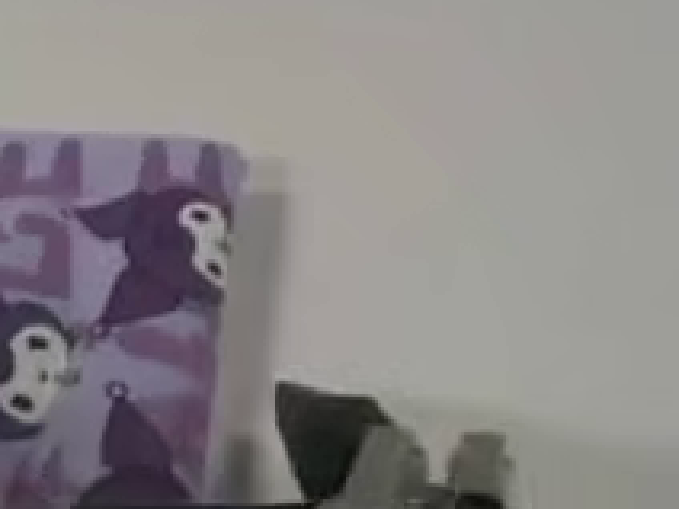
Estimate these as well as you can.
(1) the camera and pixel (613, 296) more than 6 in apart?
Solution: Yes
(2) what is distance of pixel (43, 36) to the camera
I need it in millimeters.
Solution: 402 mm
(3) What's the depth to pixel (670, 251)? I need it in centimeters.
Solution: 29.1 cm
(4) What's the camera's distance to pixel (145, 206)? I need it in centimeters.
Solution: 29.1 cm
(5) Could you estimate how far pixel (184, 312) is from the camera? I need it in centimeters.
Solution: 26.2 cm
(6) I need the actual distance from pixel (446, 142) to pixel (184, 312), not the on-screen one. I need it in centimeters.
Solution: 10.9 cm
